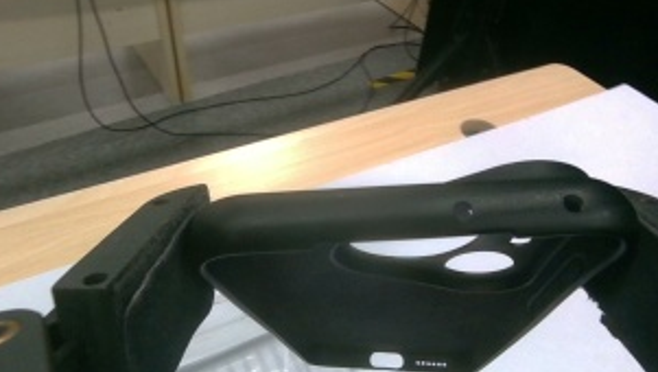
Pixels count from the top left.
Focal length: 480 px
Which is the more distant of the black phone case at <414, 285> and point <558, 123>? point <558, 123>
